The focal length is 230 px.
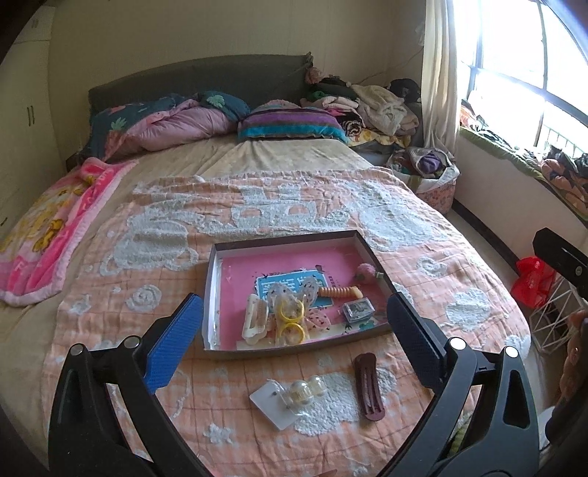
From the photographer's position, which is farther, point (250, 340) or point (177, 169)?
point (177, 169)

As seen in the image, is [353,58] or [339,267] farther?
[353,58]

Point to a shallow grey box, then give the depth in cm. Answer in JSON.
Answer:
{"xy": [286, 239], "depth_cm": 45.6}

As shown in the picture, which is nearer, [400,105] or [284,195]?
[284,195]

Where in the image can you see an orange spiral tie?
(339,292)

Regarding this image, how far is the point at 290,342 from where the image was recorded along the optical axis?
0.287 metres

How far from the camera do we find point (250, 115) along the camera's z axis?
1.162 m

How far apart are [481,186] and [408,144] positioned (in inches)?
28.35

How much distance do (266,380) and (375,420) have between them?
0.159 metres

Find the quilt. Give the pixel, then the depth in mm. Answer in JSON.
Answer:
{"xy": [331, 205], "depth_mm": 630}

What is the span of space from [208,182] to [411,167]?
1.387 metres

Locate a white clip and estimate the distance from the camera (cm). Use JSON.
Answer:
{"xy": [255, 319], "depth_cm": 30.8}

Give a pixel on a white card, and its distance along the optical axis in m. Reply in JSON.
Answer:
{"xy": [273, 406], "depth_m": 0.223}

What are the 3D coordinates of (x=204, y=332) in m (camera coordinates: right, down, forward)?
(-0.125, 0.139, 0.279)

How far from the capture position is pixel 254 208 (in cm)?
59.6

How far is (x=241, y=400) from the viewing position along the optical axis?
23.2 cm

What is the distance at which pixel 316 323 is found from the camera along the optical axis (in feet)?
1.054

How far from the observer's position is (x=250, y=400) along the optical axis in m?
0.233

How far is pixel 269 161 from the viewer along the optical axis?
0.894m

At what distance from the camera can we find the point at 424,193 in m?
1.371

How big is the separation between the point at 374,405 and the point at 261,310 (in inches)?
8.59

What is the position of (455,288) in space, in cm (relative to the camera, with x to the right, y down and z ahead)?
(34.8, 11.7, 38.7)

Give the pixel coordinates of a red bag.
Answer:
(533, 281)
